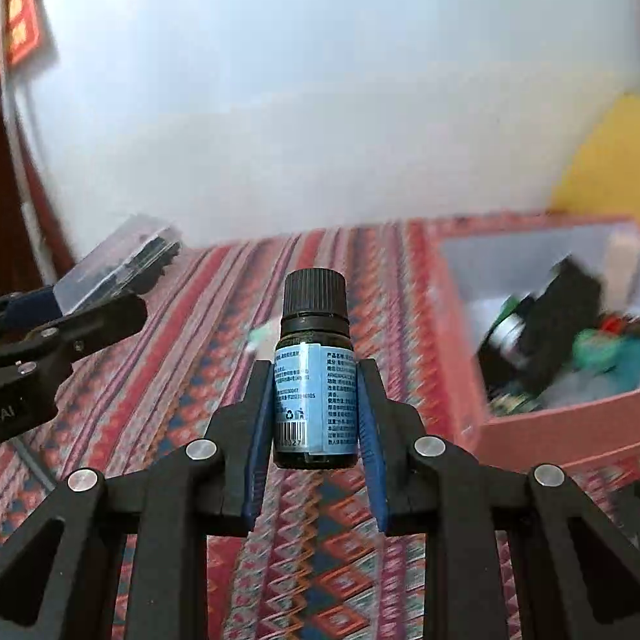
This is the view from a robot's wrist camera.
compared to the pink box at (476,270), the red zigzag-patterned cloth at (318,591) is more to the left in this shot.
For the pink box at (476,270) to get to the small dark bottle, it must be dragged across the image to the left.
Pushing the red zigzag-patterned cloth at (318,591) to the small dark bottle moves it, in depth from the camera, closer
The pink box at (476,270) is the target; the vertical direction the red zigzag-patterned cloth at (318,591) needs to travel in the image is up.
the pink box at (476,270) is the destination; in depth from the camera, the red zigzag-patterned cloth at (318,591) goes farther
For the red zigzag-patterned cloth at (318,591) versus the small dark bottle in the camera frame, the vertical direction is down.
